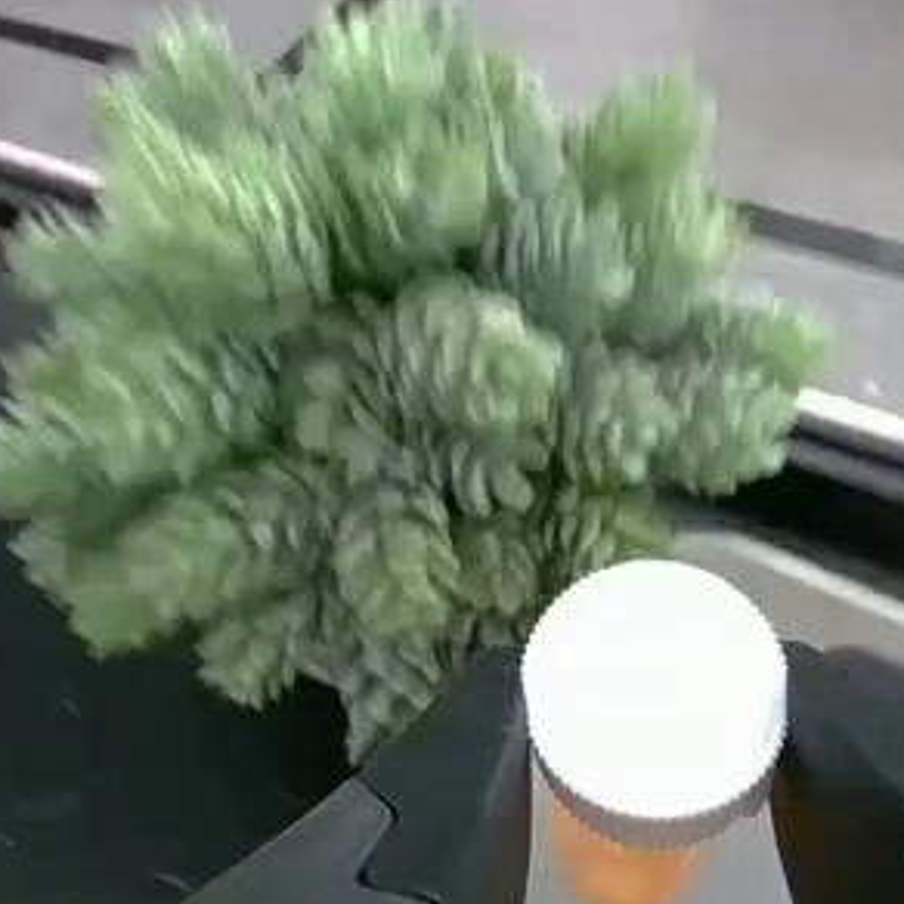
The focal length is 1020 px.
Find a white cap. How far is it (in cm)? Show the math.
Location: (654, 670)
Edge pixels: (653, 561), (653, 843)
Size in the image = 843 - 561 = 282 px
Physical size ≈ 2.8 cm
Depth = focal length * physical size / size in the image = 1020 * 2.8 / 282 = 10.1 cm
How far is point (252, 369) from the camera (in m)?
0.150
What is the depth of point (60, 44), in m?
2.008
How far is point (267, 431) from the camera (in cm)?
15.2
